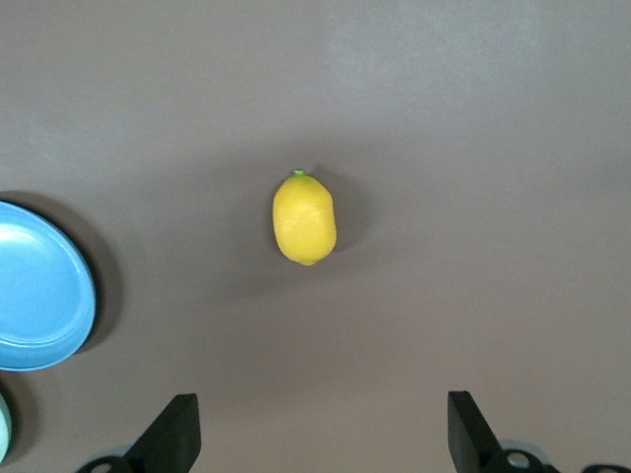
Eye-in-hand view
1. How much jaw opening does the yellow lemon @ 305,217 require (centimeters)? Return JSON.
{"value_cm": 6}
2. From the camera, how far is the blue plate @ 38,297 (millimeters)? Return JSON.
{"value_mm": 466}
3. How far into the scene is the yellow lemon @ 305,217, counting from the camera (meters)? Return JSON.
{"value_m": 0.39}
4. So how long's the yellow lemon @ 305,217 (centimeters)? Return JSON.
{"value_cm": 10}
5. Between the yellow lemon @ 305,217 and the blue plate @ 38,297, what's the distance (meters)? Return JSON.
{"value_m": 0.33}
